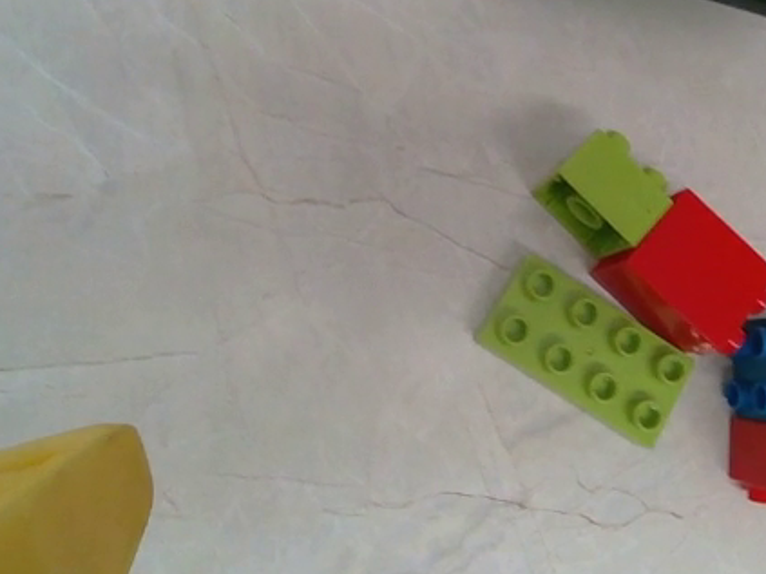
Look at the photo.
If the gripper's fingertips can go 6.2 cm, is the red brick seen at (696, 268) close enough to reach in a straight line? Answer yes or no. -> no
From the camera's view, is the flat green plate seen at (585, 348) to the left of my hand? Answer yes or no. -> no
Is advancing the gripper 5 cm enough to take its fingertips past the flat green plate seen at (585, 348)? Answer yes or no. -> no
